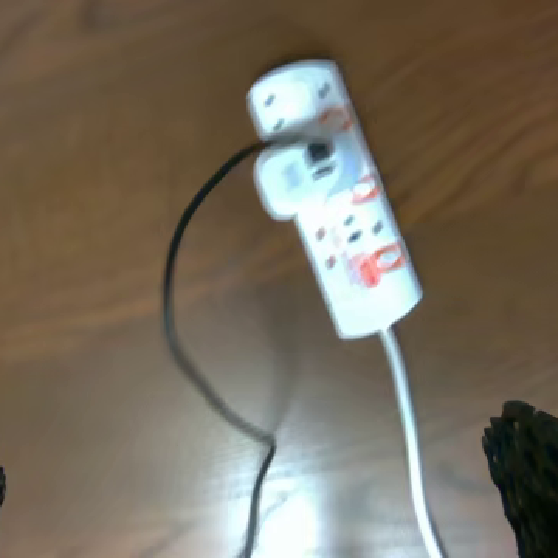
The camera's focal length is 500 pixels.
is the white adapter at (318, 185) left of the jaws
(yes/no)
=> No.
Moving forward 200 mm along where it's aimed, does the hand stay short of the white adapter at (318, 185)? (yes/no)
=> Yes.
